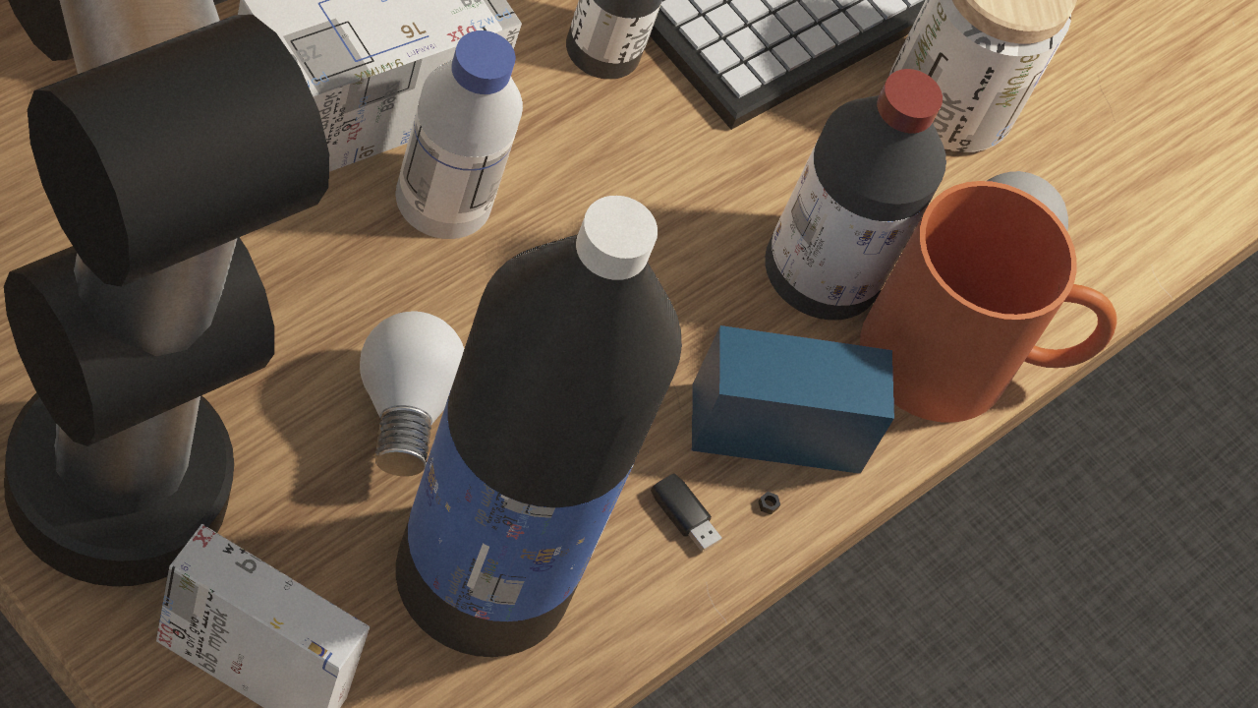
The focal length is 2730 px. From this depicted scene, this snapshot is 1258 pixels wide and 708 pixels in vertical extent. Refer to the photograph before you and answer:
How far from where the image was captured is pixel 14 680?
225.1cm

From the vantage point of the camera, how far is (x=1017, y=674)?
246.6 cm

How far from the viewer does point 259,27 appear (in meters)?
1.06

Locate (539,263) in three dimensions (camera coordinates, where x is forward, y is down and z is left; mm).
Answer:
(1121, -37, 37)

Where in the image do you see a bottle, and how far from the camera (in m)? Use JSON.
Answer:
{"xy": [859, 199], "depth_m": 1.377}

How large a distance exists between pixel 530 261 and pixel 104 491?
260 millimetres

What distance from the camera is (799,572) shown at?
1386 mm

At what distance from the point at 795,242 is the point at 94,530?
1.313 feet

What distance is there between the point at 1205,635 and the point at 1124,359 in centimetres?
29.9

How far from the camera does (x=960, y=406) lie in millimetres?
1437

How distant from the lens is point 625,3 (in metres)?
1.47

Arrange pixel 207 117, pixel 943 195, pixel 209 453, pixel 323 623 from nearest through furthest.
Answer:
pixel 207 117 → pixel 323 623 → pixel 209 453 → pixel 943 195

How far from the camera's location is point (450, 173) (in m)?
1.39

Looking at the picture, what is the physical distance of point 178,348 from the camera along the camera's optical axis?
1.16 m

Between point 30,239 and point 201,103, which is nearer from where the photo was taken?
point 201,103

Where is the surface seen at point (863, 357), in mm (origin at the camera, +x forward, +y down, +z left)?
(1388, 2, -119)

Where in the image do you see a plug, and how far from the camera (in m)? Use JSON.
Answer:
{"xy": [685, 511], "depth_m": 1.375}

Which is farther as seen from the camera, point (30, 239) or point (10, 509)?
point (30, 239)

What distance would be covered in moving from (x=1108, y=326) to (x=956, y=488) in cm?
115.1
